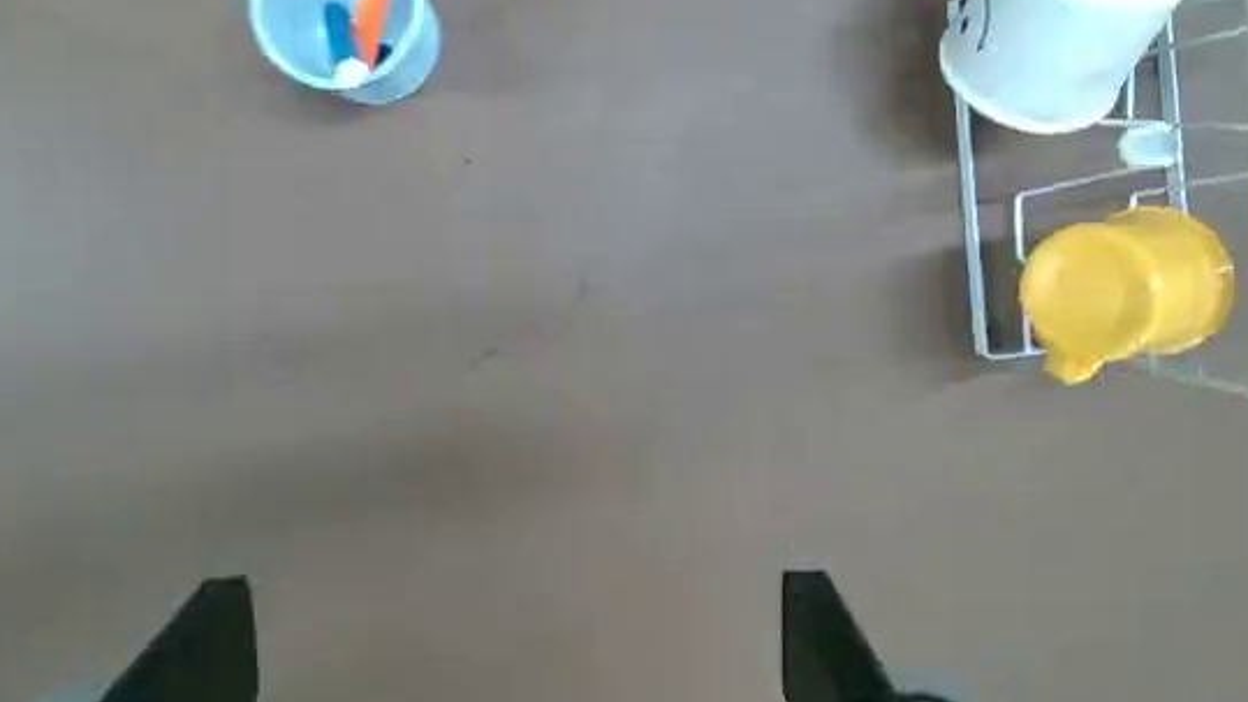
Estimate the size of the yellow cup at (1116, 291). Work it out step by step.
Actual size ≈ 9.6 cm
Edge pixels: (1030, 317), (1230, 258)
Size in the image = √((1230 − 1030)² + (317 − 258)²) = 209 px
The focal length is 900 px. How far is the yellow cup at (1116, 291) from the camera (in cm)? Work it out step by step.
Depth = focal length × actual size ÷ size in the image = 900 × 9.6 ÷ 209 = 41.3 cm
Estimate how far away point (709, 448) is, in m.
0.572
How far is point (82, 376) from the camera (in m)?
0.570
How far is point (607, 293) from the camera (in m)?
0.565
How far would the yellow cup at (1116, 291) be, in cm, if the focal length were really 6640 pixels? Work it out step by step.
Depth = focal length × actual size ÷ size in the image = 6640 × 9.6 ÷ 209 = 305.0 cm
